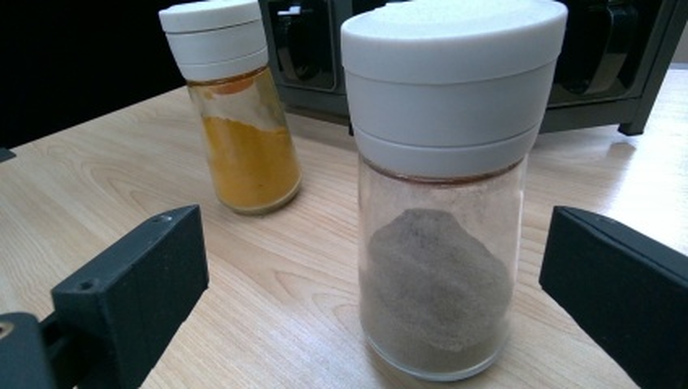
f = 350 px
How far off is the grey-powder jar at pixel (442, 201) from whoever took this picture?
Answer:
about 11.1 cm
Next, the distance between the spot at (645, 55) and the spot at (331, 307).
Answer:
about 31.2 cm
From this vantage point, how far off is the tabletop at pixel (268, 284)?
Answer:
about 22.2 cm
